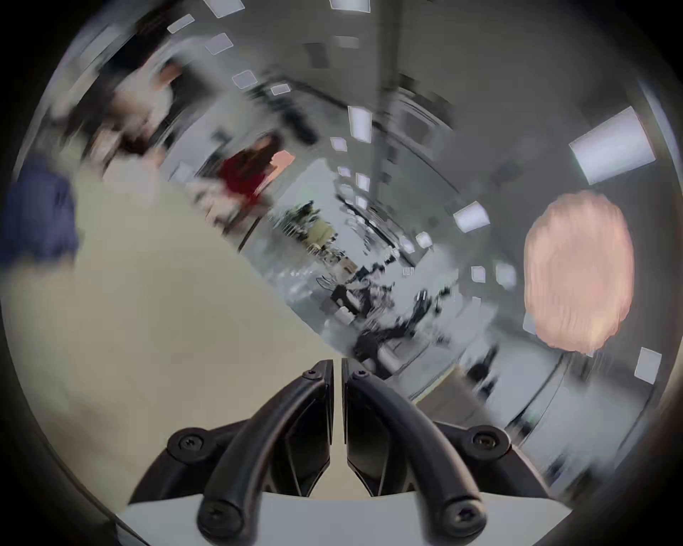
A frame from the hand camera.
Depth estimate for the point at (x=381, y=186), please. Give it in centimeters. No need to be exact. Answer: About 673 cm from the camera.
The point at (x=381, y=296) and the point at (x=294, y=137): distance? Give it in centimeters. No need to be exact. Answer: It's about 659 cm.
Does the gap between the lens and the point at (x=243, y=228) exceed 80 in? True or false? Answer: false
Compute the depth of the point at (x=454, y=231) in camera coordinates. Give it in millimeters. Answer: Maybe 5857 mm.
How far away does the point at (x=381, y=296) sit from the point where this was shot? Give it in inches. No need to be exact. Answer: Its depth is about 162 in.
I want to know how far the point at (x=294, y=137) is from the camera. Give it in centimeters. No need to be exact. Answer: Roughly 636 cm from the viewpoint.
